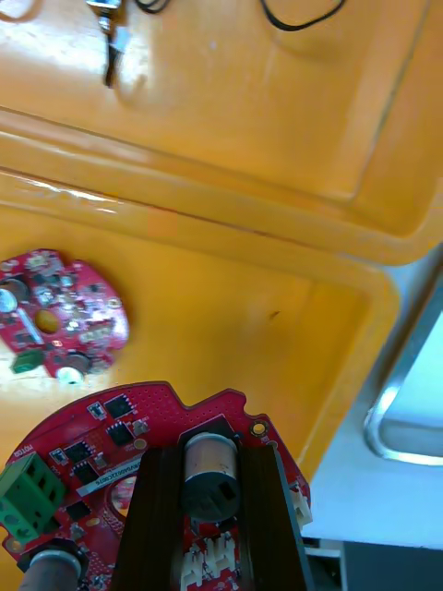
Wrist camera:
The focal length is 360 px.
(1) Going by depth from the camera, is the spot at (301, 318) the nearer one relative to the spot at (293, 199)? Return a boolean.
Solution: false
(2) Roughly how much farther back than the spot at (109, 138) is the spot at (333, 526) (meters)? Just the number.
Solution: 0.142
(3) Which is closer to the camera if you compare the spot at (181, 121) and the spot at (347, 472)?
Solution: spot at (181, 121)
